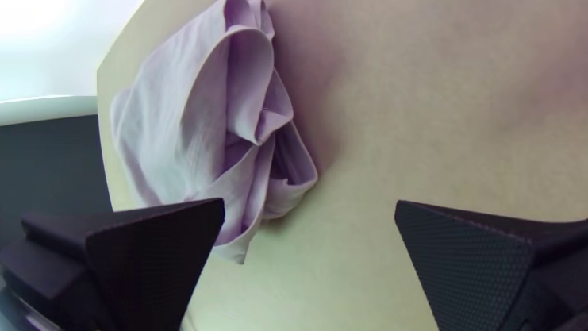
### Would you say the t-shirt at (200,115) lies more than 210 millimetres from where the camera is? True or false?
false

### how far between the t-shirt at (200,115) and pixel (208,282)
I'd say 272 millimetres.

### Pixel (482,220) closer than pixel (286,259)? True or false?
true

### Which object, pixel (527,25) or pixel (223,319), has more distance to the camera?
The farther one is pixel (223,319).

